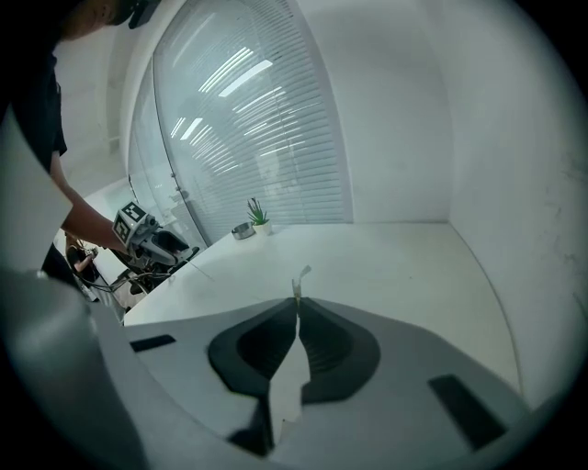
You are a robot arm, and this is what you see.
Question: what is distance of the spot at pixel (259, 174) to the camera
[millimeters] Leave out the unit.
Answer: 504

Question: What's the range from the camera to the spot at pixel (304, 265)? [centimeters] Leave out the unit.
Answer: 29

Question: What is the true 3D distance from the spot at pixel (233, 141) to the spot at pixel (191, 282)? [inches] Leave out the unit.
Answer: 21

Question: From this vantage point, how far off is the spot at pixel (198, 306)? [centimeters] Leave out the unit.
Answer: 25

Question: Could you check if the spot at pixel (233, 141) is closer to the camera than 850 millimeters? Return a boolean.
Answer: True

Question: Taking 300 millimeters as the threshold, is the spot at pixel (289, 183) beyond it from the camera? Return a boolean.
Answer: True

